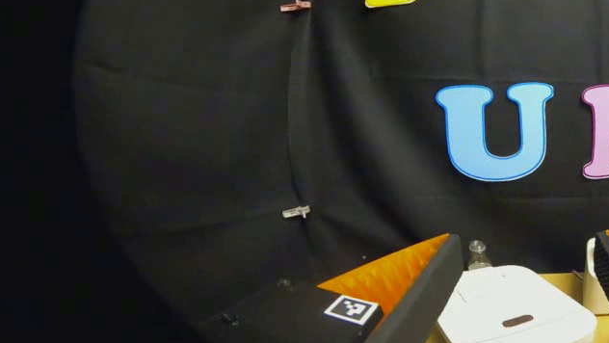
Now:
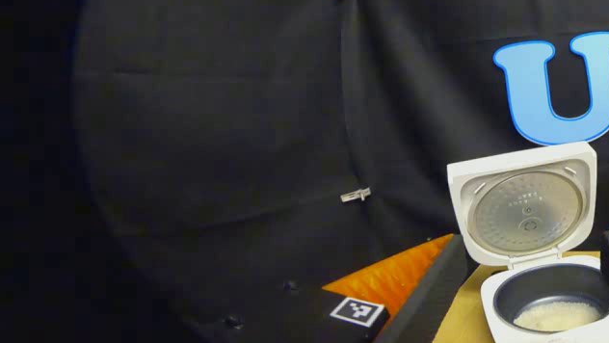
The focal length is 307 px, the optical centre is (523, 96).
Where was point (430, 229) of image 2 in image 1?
[368, 248]
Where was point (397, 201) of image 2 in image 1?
[335, 221]
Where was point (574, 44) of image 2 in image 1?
[511, 92]
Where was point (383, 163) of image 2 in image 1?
[324, 183]
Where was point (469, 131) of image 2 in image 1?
[408, 160]
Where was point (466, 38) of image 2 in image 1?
[412, 74]
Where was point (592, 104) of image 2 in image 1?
[522, 146]
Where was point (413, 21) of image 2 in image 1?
[364, 50]
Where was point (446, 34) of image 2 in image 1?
[393, 67]
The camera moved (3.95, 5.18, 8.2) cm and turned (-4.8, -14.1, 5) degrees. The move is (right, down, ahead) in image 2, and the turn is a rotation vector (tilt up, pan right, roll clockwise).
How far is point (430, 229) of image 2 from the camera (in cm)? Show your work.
Match in image 1: (368, 248)
Lens distortion: too large to triangulate
Depth by eye ≈ 87.2 cm
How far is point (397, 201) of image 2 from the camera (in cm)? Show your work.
Match in image 1: (335, 221)
Lens distortion: too large to triangulate
Depth by eye ≈ 86.9 cm
